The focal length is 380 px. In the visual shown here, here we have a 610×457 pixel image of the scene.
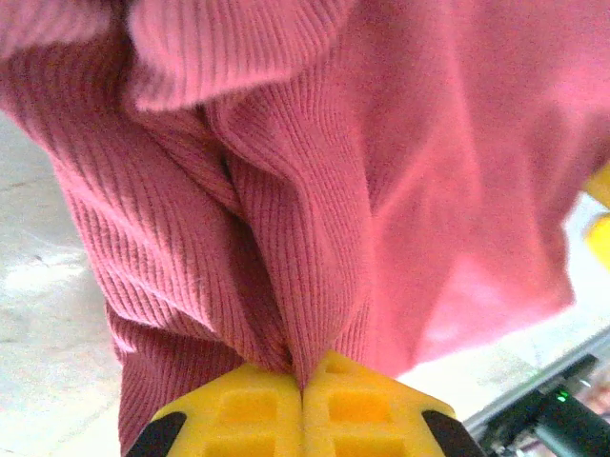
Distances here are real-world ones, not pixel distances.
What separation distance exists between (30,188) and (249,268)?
0.177ft

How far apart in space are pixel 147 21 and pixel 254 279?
5.6 cm

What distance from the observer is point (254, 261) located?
89 mm

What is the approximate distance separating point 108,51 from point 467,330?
0.656 ft

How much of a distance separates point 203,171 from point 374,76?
0.192ft

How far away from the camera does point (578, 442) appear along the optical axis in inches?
14.71

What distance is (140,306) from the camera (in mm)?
91

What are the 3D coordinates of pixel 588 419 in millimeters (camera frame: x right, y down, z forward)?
(299, 196, 384)

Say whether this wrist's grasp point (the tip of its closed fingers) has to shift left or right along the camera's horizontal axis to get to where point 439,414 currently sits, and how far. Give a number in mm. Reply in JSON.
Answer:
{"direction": "right", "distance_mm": 23}

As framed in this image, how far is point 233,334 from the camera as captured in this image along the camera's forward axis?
3.21 inches

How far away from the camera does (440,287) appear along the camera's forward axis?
0.171 meters

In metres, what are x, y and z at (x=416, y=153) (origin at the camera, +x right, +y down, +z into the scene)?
(0.038, -0.025, 0.123)

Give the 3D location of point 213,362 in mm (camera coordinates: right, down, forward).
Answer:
(-22, 34, 96)

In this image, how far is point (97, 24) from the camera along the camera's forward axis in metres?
0.070

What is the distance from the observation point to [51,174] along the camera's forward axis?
0.087m

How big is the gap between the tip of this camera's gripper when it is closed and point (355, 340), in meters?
0.023

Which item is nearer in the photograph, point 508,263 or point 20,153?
point 20,153

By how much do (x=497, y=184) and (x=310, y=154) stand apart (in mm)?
109

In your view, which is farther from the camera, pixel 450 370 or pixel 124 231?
pixel 450 370

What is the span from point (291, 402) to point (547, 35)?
0.152 m

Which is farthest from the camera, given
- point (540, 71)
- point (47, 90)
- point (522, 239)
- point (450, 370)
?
point (450, 370)

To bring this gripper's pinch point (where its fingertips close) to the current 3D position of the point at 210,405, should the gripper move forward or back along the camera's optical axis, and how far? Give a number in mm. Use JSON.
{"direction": "back", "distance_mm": 27}

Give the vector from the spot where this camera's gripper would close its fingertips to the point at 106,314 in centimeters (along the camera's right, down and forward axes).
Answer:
(-5.3, -1.2, 0.8)

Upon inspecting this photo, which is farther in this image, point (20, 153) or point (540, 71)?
point (540, 71)

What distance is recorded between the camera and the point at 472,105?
13.4 centimetres

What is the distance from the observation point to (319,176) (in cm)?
9.3

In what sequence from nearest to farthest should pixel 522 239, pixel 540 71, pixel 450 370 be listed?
pixel 540 71 < pixel 522 239 < pixel 450 370
